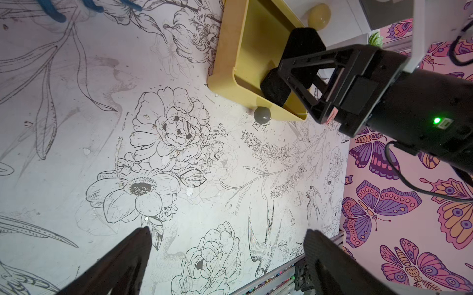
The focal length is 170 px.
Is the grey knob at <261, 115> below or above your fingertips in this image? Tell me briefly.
The grey knob at <261, 115> appears above the fingertips in the image.
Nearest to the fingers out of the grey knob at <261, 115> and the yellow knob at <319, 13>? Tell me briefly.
The closer one is the grey knob.
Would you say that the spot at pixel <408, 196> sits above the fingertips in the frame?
Yes.
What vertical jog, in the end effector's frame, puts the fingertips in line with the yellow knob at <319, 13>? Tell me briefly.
It's 0.135 m up in the gripper's frame.
